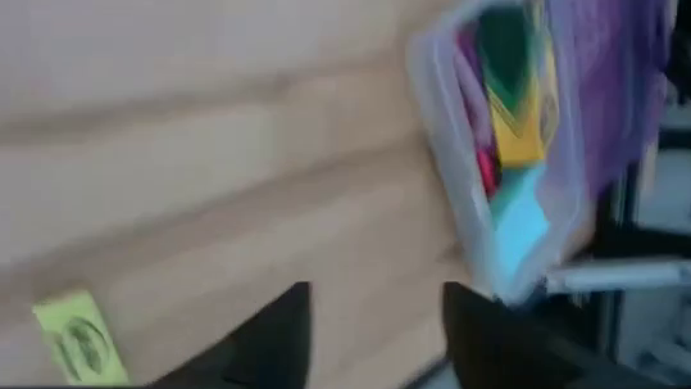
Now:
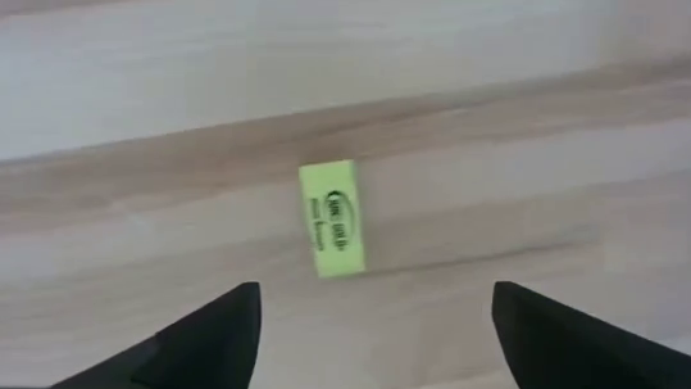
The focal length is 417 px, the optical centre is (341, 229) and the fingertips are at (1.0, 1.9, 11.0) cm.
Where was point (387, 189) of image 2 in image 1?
[128, 300]
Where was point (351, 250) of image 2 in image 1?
[108, 366]
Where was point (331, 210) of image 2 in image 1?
[76, 337]
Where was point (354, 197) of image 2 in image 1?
[96, 316]
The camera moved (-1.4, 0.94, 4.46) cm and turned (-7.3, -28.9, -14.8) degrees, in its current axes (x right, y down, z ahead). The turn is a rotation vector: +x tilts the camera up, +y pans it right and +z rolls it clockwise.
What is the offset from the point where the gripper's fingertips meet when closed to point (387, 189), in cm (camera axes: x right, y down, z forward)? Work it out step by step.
Same point in image 1: (128, 300)
Lens distortion: small, but the parallax is too slight for a reliable depth
Estimated depth ≈ 16.1 cm
Right of the camera = (x - centre x) × depth / focal length = (387 - 341) × 16.1 / 417 = 1.8 cm
Down from the camera = (y - centre y) × depth / focal length = (189 - 229) × 16.1 / 417 = -1.5 cm
Offset = (right, down, depth) - fingertips = (1.8, -1.5, 16.1) - (1.0, 1.9, 11.0) = (0.8, -3.4, 5.1) cm
If I closed now, would that point be between the fingertips? no
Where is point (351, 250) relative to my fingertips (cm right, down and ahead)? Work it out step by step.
Same point in image 1: (108, 366)
Lens distortion: small, but the parallax is too slight for a reliable depth
Estimated depth ≈ 16.4 cm
Right of the camera = (x - centre x) × depth / focal length = (351 - 341) × 16.4 / 417 = 0.4 cm
Down from the camera = (y - centre y) × depth / focal length = (250 - 229) × 16.4 / 417 = 0.8 cm
Offset = (right, down, depth) - fingertips = (0.4, 0.8, 16.4) - (1.0, 1.9, 11.0) = (-0.6, -1.1, 5.4) cm
If I closed now, would that point be between the fingertips? no
